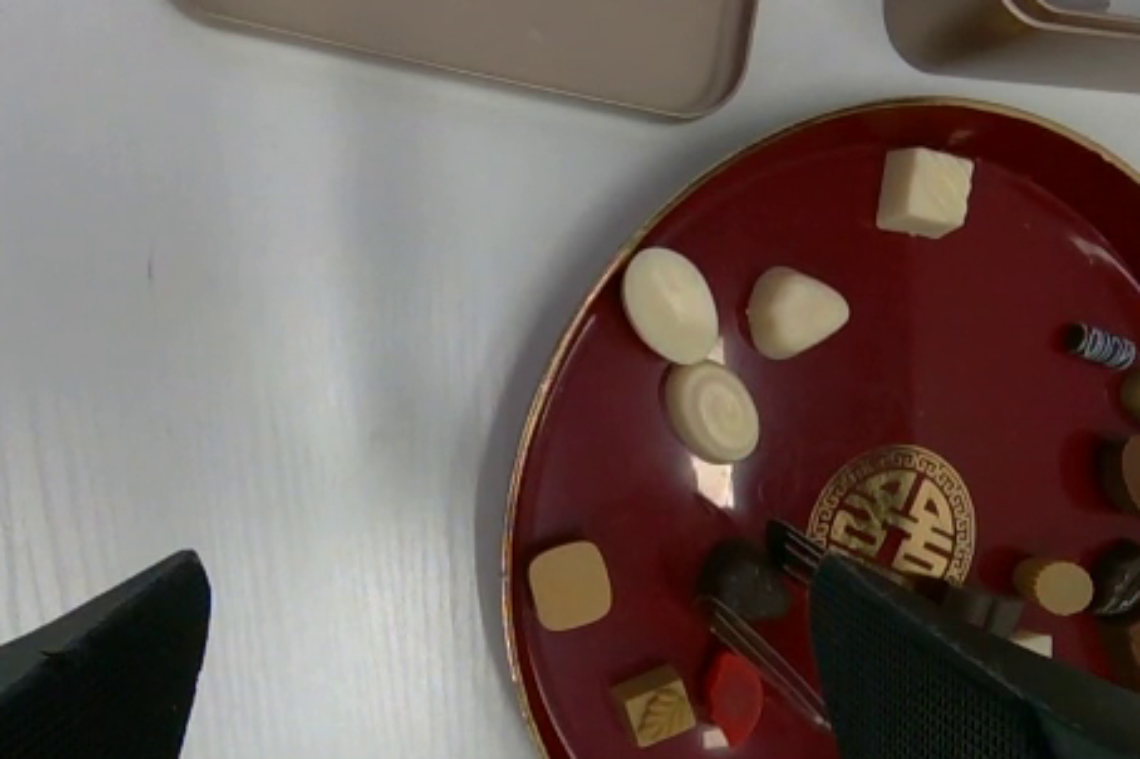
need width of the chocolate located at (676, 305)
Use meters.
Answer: 0.029 m
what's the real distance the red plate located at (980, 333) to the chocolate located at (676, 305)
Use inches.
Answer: 5.0 in
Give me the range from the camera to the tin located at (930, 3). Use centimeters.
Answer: 31.6 cm
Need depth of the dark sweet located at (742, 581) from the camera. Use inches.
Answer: 12.9 in
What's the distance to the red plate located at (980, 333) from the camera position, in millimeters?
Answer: 357 mm
